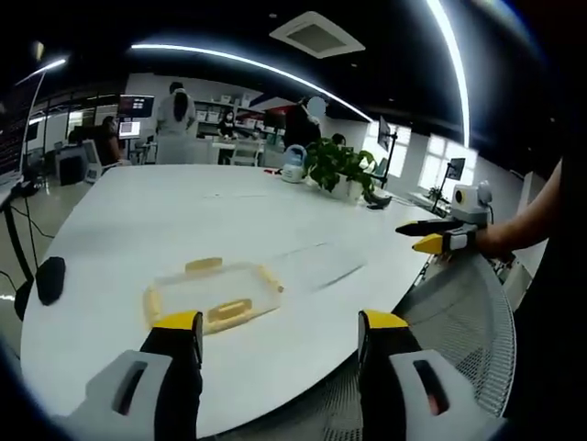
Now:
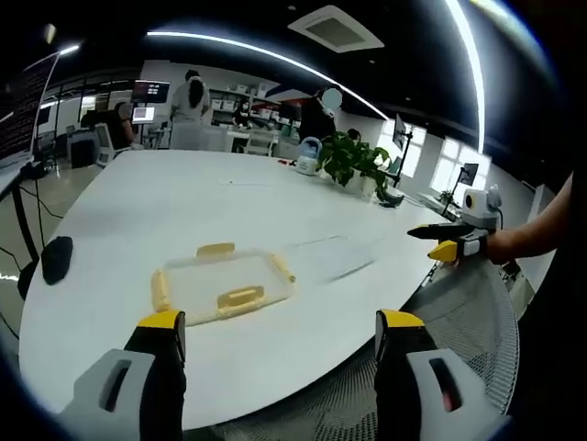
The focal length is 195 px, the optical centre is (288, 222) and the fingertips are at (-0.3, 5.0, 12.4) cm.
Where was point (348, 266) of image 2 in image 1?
[338, 272]
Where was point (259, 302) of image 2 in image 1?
[248, 314]
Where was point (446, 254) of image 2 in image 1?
[431, 246]
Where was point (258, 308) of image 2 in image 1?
[248, 319]
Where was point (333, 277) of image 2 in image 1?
[322, 283]
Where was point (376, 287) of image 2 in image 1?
[366, 290]
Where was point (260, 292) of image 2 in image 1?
[249, 305]
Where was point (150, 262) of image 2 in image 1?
[140, 279]
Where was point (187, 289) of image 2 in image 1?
[178, 305]
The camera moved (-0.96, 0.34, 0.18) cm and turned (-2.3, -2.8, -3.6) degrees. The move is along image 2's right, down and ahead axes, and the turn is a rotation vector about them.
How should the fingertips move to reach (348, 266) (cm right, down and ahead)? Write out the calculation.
Same point in image 1: (338, 272)
Lens distortion: small
With the camera's turn undone = (338, 272) rotated by (2.3, 2.8, 3.6) degrees = (345, 268)
Disparity in x = 345 - 348 = -3 px, too small to triangulate
Depth by eye: about 36.2 cm
Right of the camera: about 11.8 cm
Down from the camera: about 8.8 cm
Offset = (right, down, depth) - fingertips = (11.8, 8.8, 36.2) - (-0.3, 5.0, 12.4) = (12.1, 3.8, 23.8) cm
Between the fingers? no
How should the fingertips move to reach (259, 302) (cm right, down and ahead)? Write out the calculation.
Same point in image 1: (248, 314)
Lens distortion: small
With the camera's turn undone = (248, 314) rotated by (2.3, 2.8, 3.6) degrees = (253, 301)
Disparity in x = 253 - 259 = -6 px, too small to triangulate
Depth by eye: about 23.0 cm
Right of the camera: about -3.8 cm
Down from the camera: about 10.2 cm
Offset = (right, down, depth) - fingertips = (-3.8, 10.2, 23.0) - (-0.3, 5.0, 12.4) = (-3.5, 5.2, 10.6) cm
Between the fingers? no
